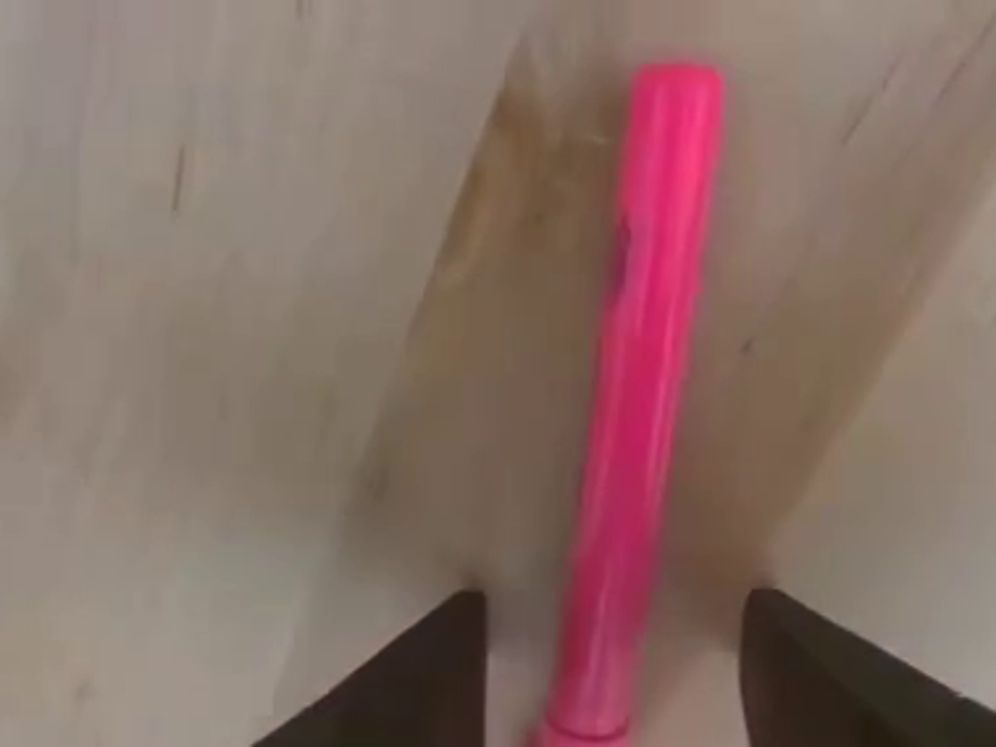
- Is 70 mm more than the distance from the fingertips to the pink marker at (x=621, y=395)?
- Yes.
